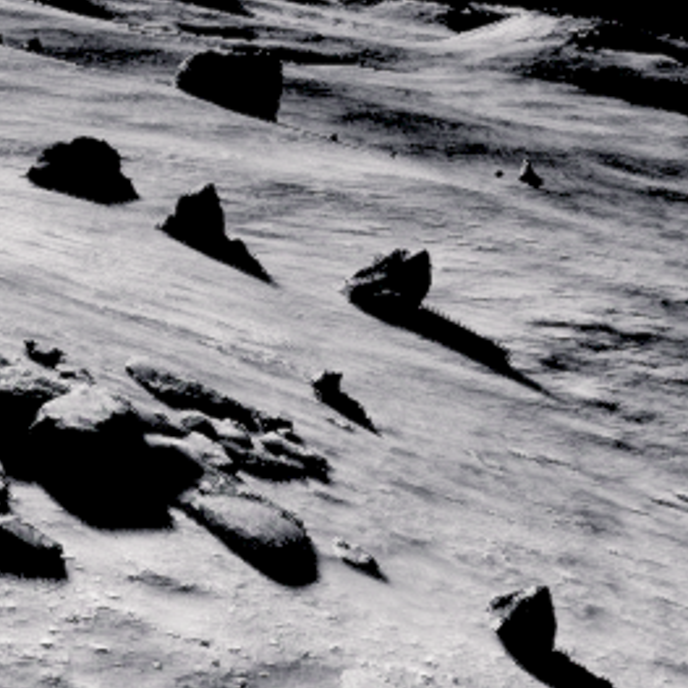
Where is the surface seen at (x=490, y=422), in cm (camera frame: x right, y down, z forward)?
(312, 187, 1918)

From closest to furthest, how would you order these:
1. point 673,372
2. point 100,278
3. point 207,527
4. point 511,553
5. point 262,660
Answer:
point 262,660, point 207,527, point 511,553, point 100,278, point 673,372

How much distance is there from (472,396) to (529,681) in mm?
14000

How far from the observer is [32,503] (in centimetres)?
640

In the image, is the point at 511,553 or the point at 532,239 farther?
the point at 532,239

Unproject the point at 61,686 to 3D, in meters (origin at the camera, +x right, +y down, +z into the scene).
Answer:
(-1.57, 1.91, 4.26)

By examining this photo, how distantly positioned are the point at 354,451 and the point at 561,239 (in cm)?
4256

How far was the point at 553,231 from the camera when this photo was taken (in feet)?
182

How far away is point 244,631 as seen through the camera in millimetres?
5775

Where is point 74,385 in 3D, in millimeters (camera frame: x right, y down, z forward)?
(-2887, 463, 8623)

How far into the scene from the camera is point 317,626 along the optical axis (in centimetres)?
642

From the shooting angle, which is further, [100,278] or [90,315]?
[100,278]

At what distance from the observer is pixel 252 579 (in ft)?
22.3

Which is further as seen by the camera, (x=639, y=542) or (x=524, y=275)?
(x=524, y=275)

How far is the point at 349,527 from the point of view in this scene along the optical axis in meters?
9.42

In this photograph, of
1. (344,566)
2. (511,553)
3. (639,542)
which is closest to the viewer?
(344,566)

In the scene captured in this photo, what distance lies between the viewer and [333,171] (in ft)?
198

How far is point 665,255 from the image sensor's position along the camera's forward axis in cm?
5866

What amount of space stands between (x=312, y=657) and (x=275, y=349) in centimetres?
1302

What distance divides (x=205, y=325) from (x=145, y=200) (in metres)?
24.2

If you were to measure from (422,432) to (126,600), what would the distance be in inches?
436

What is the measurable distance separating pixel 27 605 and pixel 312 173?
176 ft

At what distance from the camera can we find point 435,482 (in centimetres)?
1306
